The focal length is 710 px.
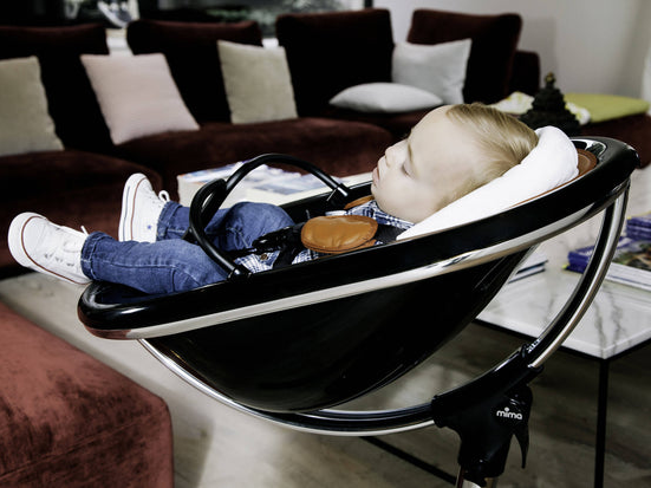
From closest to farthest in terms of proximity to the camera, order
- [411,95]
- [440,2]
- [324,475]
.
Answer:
[324,475], [411,95], [440,2]

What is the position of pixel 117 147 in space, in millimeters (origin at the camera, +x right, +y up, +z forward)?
(-850, 396, 2924)

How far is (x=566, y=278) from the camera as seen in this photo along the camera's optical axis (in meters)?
1.47

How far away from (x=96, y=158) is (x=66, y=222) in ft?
1.27

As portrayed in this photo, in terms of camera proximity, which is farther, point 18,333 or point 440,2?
point 440,2

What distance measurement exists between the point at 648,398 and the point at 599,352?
0.61 metres

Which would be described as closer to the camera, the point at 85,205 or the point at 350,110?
the point at 85,205

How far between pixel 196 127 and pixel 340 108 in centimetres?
89

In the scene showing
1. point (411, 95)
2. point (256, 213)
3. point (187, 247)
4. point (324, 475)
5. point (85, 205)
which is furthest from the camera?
point (411, 95)

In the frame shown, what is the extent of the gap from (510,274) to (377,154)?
2.48m

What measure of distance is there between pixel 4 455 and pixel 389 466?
0.71m

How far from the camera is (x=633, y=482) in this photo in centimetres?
131

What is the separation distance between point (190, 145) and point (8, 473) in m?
1.93

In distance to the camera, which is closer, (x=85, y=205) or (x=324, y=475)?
(x=324, y=475)

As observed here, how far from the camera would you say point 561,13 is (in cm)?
466

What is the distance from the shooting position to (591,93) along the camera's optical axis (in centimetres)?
451

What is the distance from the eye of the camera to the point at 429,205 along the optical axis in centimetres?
99

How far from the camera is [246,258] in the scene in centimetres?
109

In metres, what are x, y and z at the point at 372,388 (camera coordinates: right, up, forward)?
(0.06, -0.18, 0.87)

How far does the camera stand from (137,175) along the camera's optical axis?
1264 mm

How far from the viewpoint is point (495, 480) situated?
87cm

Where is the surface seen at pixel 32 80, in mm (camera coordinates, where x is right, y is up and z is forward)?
(-1122, 624, 2743)

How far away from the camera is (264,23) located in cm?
480
